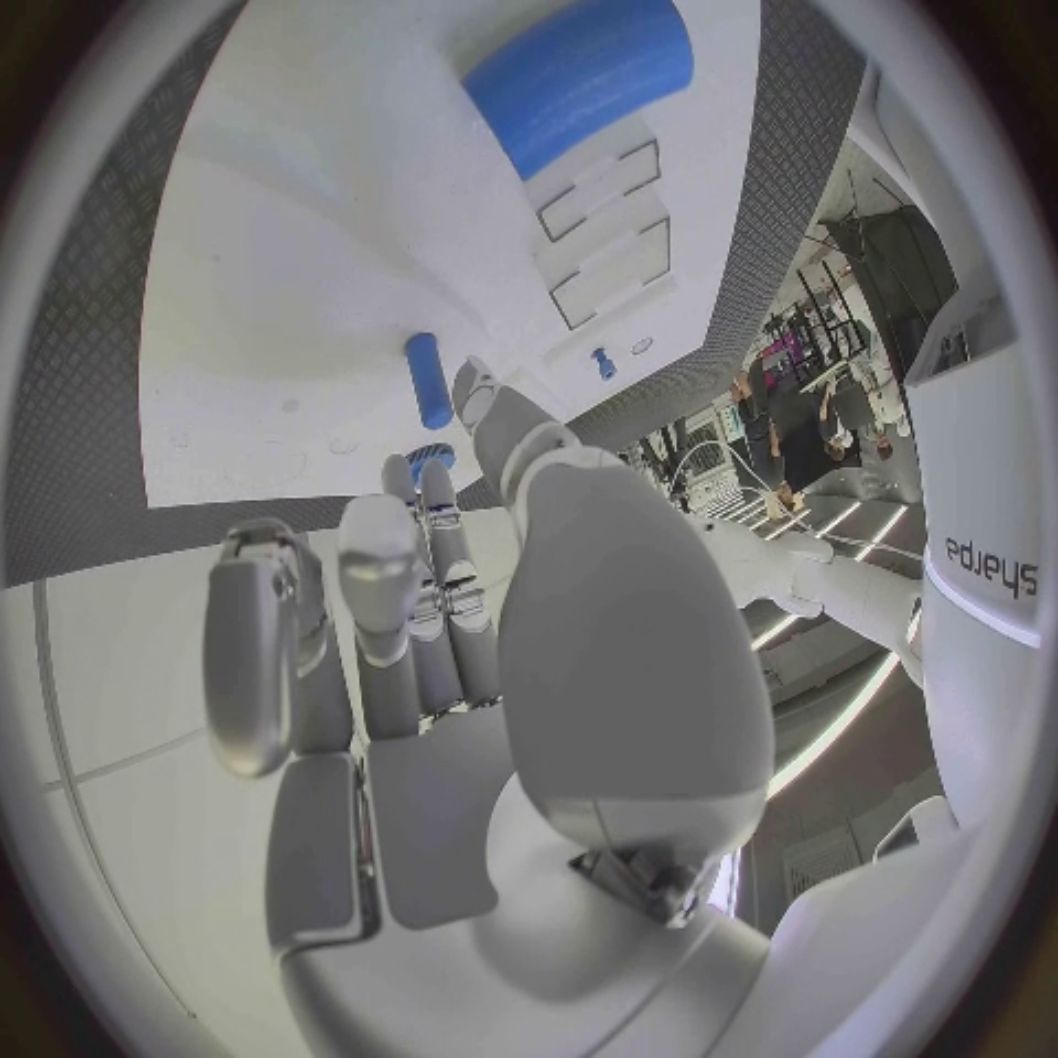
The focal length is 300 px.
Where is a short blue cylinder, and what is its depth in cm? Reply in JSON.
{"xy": [424, 362], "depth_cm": 13.3}
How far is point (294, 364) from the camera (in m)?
0.118
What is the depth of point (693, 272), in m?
0.166
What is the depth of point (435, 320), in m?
0.142
